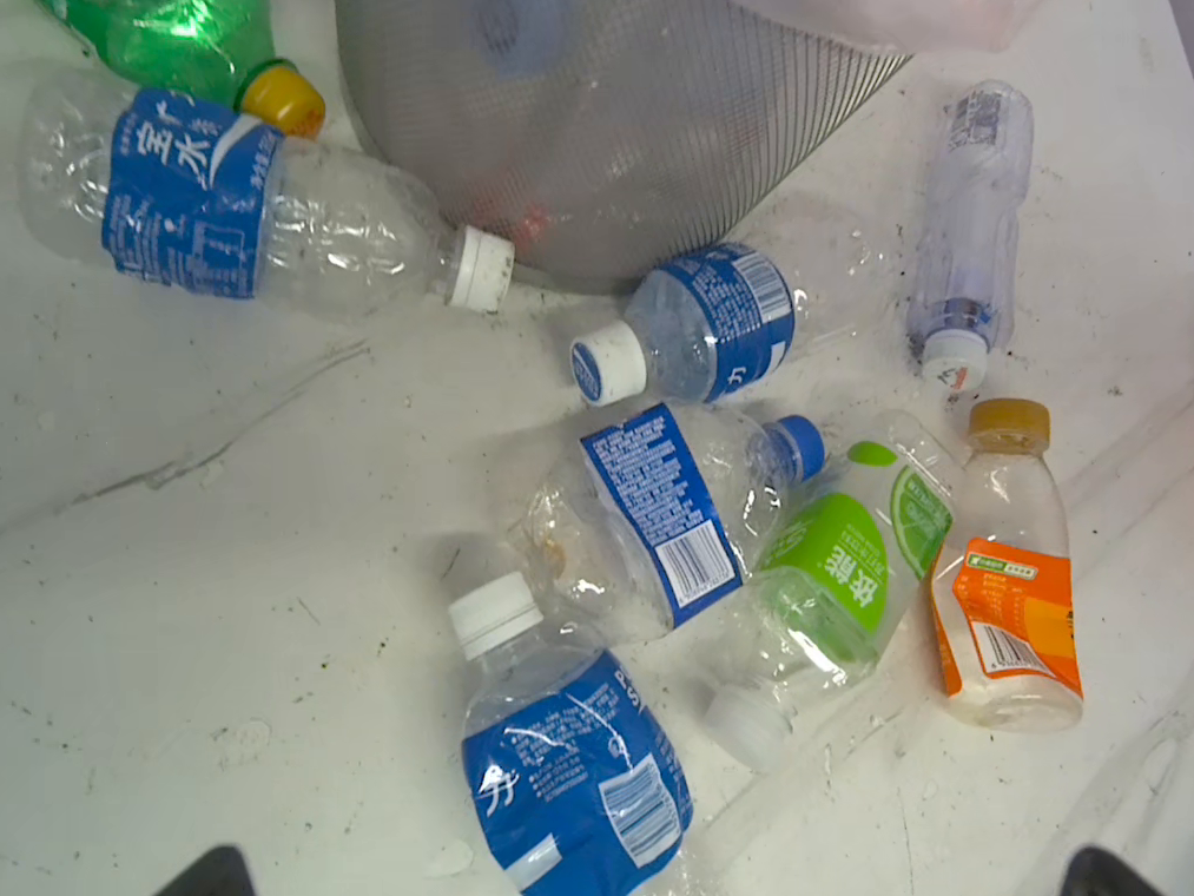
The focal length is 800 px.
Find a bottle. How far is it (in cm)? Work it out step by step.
Position in the image: (163, 186)
Edge pixels: (238, 297), (285, 139)
Apparent size = √((285 − 238)² + (297 − 139)²) = 165 px
Actual size ≈ 5.6 cm
Distance from the camera = focal length × actual size ÷ apparent size = 800 × 5.6 ÷ 165 = 27.2 cm
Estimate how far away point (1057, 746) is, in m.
0.42
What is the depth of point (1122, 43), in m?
0.63
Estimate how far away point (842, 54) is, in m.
0.23
